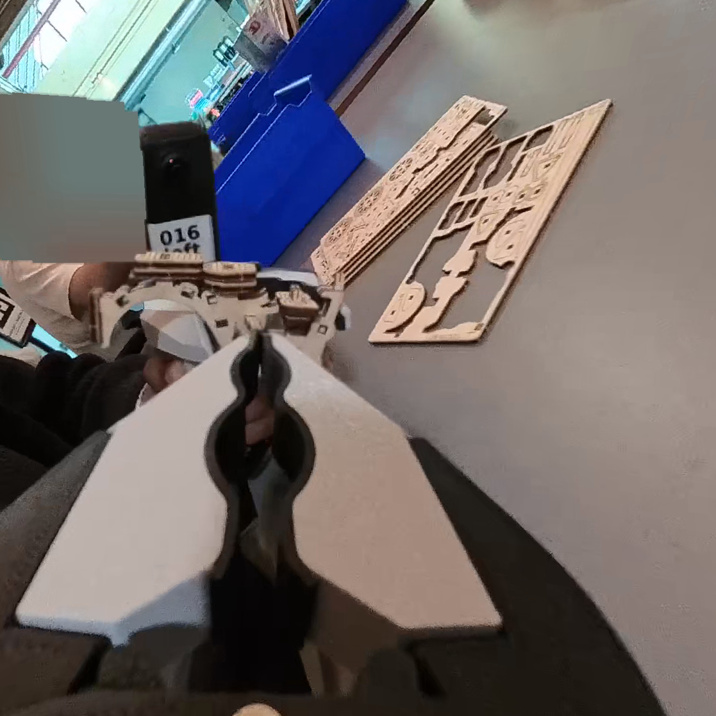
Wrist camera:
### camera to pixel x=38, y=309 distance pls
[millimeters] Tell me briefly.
About 1171 millimeters.

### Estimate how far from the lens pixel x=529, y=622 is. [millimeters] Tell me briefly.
It's roughly 68 millimeters from the lens.

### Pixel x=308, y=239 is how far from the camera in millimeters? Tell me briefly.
568 millimeters, roughly.

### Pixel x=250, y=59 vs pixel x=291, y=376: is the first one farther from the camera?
yes

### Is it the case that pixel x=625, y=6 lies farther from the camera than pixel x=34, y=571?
yes

